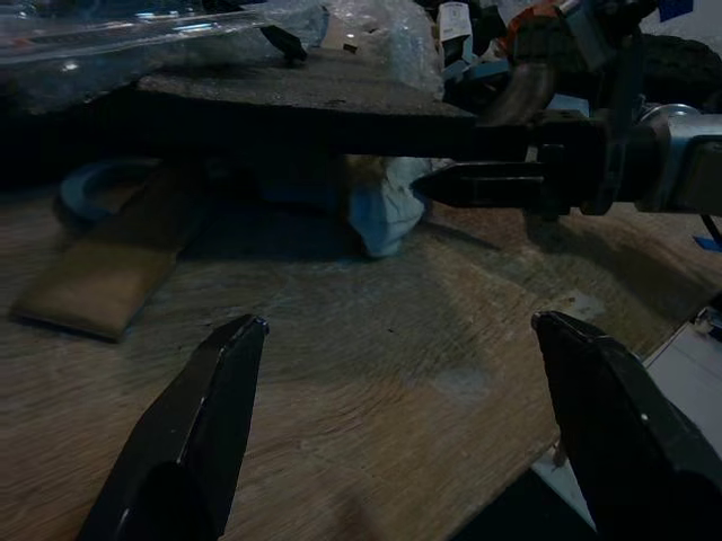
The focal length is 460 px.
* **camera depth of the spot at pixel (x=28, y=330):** 0.149 m.
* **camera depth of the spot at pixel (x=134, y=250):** 0.184 m.
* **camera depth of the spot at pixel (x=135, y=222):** 0.197 m.
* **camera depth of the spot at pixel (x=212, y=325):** 0.167 m.
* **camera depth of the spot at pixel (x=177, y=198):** 0.216 m.
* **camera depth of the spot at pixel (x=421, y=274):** 0.217 m.
